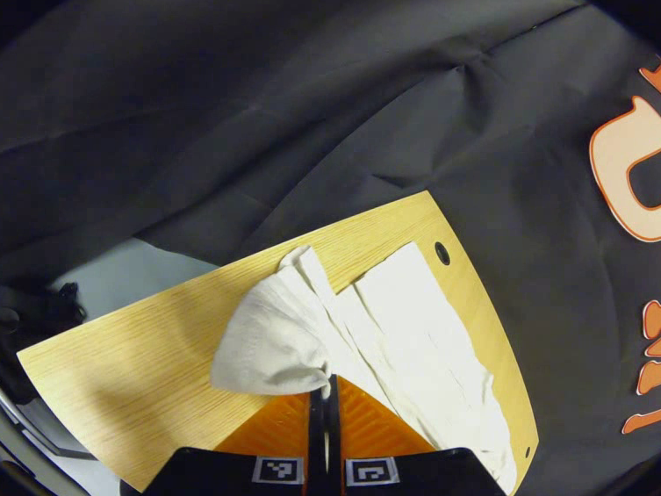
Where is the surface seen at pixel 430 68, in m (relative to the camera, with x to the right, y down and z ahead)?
(0.209, -0.426, 0.444)

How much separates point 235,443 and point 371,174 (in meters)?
0.627

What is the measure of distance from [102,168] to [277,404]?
0.627 metres

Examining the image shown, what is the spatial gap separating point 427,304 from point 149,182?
26.15 inches

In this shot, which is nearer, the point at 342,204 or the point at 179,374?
the point at 179,374

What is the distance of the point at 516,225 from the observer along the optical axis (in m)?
0.533

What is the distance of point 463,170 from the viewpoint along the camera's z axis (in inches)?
22.56

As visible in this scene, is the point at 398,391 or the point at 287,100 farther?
the point at 287,100

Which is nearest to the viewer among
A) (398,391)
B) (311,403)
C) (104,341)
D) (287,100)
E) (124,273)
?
(311,403)

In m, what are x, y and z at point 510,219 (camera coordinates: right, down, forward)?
(0.407, -0.079, 0.540)

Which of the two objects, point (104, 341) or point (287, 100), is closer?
point (104, 341)

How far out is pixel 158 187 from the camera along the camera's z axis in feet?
1.897

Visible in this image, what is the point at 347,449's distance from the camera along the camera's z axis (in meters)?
0.070

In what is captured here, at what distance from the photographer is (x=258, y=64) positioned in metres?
0.373

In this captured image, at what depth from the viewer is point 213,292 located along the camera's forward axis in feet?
0.761

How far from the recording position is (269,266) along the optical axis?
0.283m

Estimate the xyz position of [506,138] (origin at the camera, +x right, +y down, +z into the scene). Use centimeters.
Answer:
(37.8, -27.2, 47.3)

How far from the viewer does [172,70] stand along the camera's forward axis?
31.5cm

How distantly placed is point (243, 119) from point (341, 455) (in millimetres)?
589

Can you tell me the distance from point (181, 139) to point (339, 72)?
1.128ft

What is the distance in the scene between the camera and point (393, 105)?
531mm

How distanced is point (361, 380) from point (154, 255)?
90.8cm

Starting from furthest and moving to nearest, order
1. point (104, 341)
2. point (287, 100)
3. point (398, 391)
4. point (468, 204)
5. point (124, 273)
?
point (124, 273), point (468, 204), point (287, 100), point (398, 391), point (104, 341)
